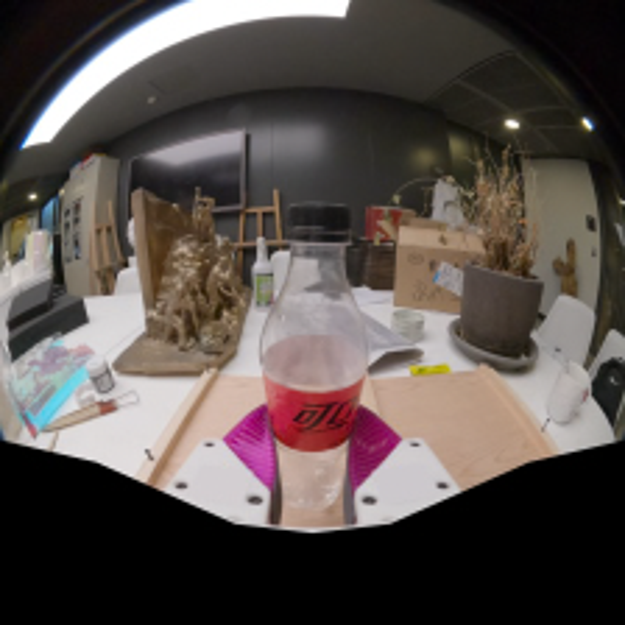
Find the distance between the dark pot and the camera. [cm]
Roughly 37.1 centimetres.
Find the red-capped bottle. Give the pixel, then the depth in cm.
I don't see any red-capped bottle in this image.
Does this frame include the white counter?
Yes
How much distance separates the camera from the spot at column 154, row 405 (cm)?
Close to 32.3 centimetres.
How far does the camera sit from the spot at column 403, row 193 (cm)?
Depth: 221.9 centimetres.
